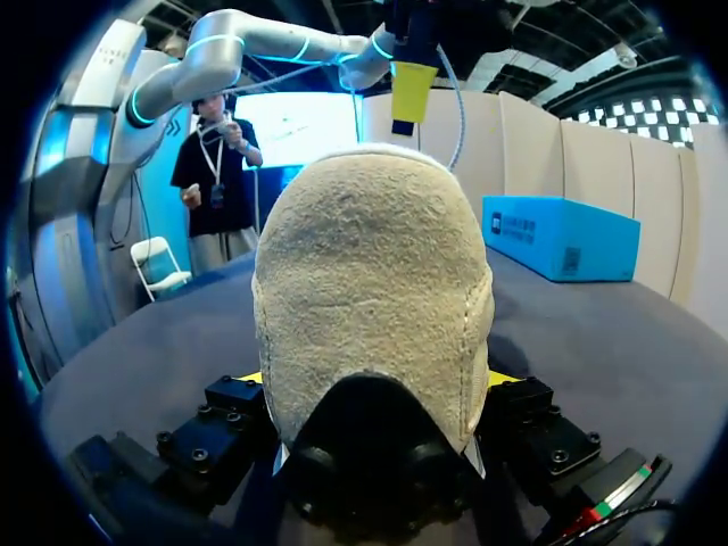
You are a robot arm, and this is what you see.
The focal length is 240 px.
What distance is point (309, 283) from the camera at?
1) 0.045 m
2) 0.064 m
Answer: 2
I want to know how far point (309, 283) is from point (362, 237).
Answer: 0.019 m
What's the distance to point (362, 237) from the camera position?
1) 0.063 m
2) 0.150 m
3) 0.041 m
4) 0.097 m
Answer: 1
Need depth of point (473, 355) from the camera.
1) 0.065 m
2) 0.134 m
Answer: 1
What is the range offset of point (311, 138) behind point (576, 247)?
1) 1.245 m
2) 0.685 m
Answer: 1
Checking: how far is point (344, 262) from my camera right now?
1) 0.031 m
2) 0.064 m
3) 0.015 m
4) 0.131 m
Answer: 2
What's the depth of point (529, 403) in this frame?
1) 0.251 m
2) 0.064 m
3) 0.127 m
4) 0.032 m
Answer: 2
